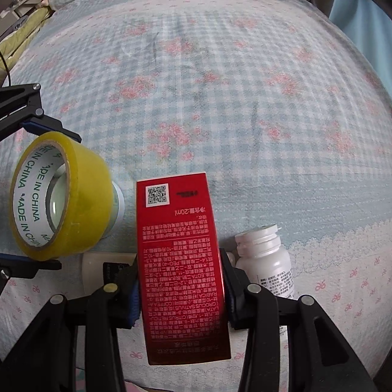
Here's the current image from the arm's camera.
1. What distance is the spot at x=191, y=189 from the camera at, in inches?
3.9 inches.
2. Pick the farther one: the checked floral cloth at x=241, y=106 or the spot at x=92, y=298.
The checked floral cloth at x=241, y=106.
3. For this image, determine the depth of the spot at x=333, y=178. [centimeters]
17.1 centimeters.
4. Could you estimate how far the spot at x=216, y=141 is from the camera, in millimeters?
181 millimeters.
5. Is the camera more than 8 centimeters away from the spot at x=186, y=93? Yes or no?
Yes.
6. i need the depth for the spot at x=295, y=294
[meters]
0.154 meters.
